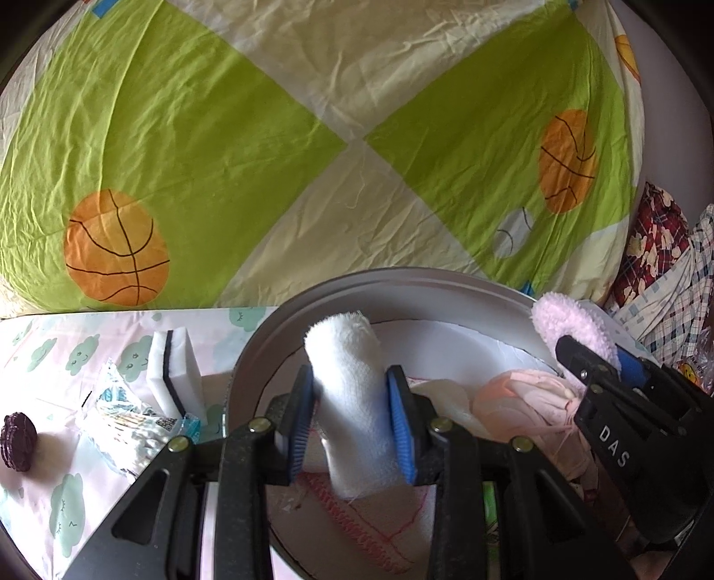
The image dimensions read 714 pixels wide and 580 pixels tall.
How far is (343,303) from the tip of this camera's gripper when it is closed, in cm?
10.7

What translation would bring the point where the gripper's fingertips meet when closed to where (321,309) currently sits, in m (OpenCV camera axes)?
(-0.021, -0.031, 0.086)

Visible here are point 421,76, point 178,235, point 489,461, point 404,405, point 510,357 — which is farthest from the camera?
point 510,357

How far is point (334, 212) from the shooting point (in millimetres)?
250

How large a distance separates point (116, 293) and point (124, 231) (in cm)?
9.2

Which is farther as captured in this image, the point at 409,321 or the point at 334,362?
the point at 409,321

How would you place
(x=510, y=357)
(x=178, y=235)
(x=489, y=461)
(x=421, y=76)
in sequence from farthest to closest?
(x=510, y=357) → (x=178, y=235) → (x=421, y=76) → (x=489, y=461)

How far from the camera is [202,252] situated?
23.6 centimetres

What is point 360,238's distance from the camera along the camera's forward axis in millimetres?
275

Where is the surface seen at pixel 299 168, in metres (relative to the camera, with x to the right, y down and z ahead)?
(-0.042, -0.116, 0.208)

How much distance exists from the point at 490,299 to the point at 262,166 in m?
0.24

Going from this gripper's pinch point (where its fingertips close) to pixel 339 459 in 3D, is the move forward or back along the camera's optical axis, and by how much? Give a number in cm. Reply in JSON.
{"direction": "back", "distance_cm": 3.7}

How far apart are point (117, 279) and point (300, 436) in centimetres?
28.5

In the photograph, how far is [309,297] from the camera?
198mm

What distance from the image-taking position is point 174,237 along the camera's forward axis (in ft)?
0.70

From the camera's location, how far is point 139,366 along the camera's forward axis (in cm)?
19.7

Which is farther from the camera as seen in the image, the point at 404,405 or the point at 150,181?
the point at 150,181

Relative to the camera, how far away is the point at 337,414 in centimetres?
10.0

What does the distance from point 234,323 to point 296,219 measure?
12.2 cm

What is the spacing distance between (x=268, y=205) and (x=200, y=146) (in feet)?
0.28

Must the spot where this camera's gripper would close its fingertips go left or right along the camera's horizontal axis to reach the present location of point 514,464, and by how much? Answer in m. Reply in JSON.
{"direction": "right", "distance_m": 0.046}

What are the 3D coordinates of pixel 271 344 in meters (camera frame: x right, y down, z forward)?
(-0.051, 0.026, 0.172)

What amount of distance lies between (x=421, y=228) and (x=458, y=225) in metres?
0.05

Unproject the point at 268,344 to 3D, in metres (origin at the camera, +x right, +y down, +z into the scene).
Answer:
(-0.051, 0.025, 0.169)

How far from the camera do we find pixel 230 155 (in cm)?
18.2

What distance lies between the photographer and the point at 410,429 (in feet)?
0.25
